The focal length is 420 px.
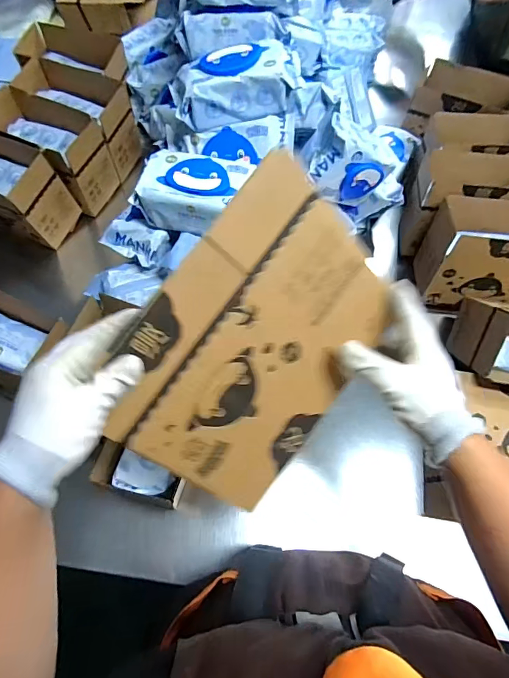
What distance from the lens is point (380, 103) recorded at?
1.204m

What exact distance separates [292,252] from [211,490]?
243 millimetres

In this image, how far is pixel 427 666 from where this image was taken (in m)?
0.238

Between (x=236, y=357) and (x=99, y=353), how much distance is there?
11.9cm

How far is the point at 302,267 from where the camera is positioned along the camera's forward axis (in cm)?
38.6

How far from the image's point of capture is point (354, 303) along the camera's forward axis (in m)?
0.423

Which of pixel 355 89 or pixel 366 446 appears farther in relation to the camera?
pixel 355 89

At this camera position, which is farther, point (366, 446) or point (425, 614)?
point (366, 446)

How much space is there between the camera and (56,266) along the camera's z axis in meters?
0.828

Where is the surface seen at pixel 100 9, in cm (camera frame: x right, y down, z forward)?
(-38.0, -81.6, 104.4)

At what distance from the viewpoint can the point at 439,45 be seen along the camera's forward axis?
1.261 meters

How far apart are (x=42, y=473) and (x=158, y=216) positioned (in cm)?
46.6

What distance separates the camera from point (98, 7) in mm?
1041

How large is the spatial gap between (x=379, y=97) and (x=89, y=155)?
0.866 m

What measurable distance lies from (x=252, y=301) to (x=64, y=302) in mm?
620

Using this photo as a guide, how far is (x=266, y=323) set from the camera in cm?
38.8

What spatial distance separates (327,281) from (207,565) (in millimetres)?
446

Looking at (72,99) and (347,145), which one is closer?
(347,145)

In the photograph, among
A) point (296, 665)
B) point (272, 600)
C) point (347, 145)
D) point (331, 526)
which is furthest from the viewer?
point (331, 526)

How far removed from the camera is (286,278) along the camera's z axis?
0.383 metres

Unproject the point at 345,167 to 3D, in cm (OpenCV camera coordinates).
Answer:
(14.3, -26.7, 65.6)

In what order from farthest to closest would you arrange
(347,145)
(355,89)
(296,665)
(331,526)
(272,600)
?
1. (355,89)
2. (331,526)
3. (347,145)
4. (272,600)
5. (296,665)

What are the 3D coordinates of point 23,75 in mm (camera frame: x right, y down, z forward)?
(-448, -512, 815)
